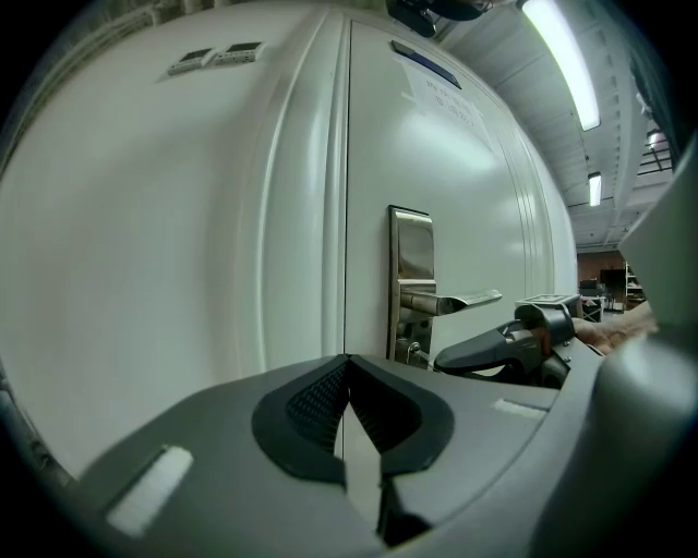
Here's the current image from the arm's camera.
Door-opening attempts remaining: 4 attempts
Say the depth of pixel <277, 140>.
Answer:
5.6 inches
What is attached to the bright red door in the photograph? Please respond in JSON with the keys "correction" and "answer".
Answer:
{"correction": "The door is not bright red; it is a pale, whitish colour.", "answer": "A shiny metal handle with a backing plate, and a sheet of paper with writing near the top."}
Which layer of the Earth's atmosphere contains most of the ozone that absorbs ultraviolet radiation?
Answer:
The stratosphere
Between the lock plate at <410, 252> and the lever handle at <464, 301>, which is at greater depth?
Answer:
the lock plate
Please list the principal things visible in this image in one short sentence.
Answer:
The image shows a pale door with a metal handle, a posted sheet of paper, two small wall-mounted devices, ceiling lights, a hand and dark gripper parts.
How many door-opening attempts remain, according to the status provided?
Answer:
4 attempts
Is pixel <497, 262> more than 5 inches from where the picture was taken?
Answer:
yep
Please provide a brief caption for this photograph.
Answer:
Robotic grippers before a closed door
